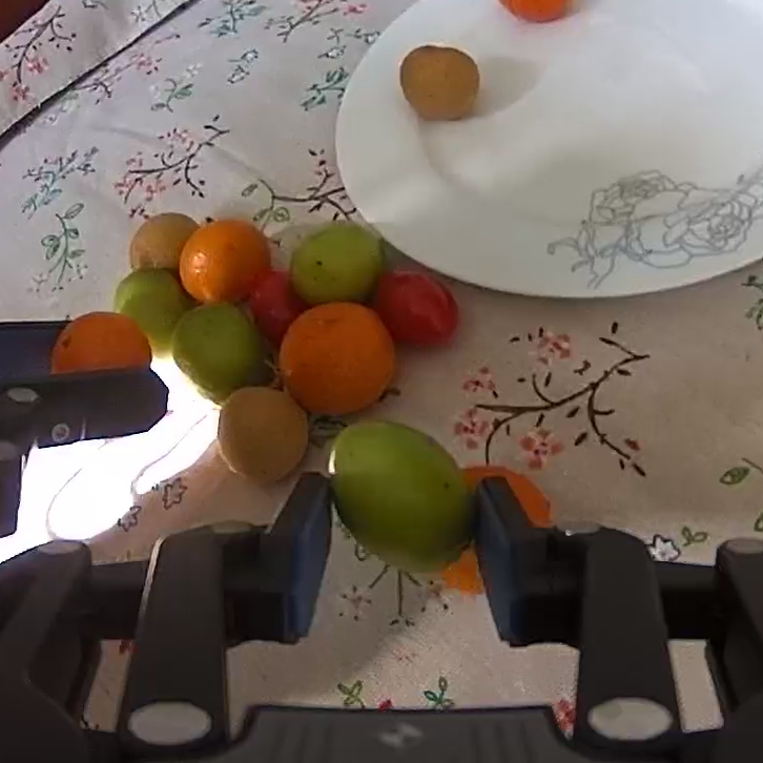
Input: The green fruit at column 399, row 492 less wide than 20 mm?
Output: No.
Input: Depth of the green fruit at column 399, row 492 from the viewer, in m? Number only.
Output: 0.138
